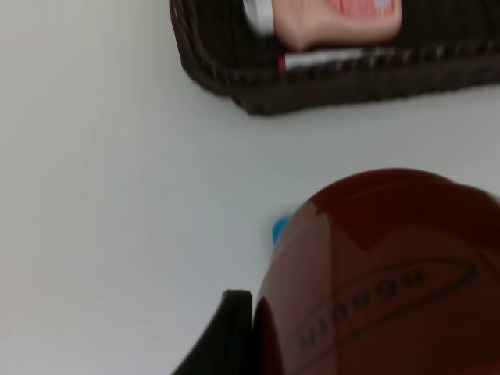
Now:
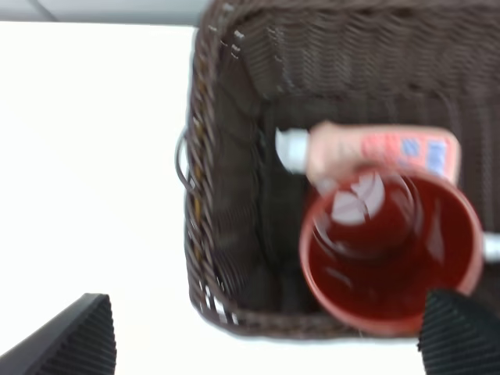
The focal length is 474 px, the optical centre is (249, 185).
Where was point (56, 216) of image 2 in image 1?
[47, 74]
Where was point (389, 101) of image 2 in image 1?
out of view
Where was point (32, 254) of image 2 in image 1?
[27, 109]
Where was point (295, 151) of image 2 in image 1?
out of view
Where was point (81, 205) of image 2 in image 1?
[69, 62]
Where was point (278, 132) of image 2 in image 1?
out of view
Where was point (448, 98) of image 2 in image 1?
out of view
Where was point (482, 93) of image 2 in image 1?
out of view
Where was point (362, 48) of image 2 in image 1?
out of view
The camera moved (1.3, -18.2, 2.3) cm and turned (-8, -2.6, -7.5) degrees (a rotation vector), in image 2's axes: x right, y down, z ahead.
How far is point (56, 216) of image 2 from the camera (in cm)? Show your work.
In image 1: (47, 74)
Lens distortion: small
Corrected for the turn = (47, 74) rotated by (8, 2.6, 7.5) degrees = (84, -21)
Parallax in y = -21 - 216 = -237 px
Pixels from centre = -21 - 185 = -206 px
Depth = (focal length × move down - pixels from centre × move ahead) / parallax = (474 × (-18.2) - (-206) × 2.3) / (-237) = (-8626.8 - (-473.8)) / (-237) = -8153 / (-237) = 34.4 cm
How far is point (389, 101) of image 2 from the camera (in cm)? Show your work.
In image 1: out of view, so can't triangulate
Estimated depth ≈ 33.7 cm
